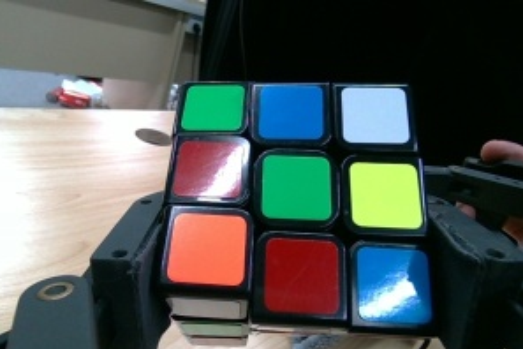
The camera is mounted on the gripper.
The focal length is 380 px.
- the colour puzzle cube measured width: 6.0 cm
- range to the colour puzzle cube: 8.8 cm
